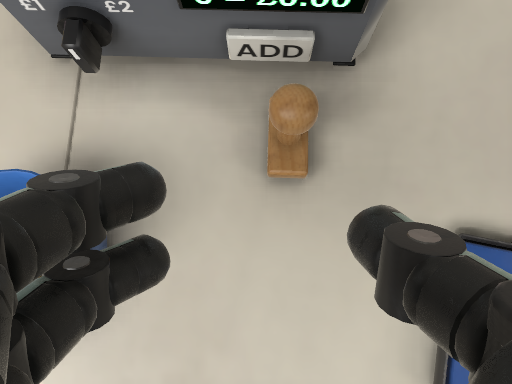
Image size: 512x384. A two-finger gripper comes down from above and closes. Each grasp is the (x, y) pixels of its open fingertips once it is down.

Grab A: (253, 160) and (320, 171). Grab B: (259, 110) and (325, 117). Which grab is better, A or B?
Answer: B

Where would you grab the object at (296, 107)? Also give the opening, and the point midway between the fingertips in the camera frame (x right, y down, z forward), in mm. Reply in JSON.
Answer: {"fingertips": [[253, 112], [329, 127]], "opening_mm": 52, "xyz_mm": [24, -48, 262]}

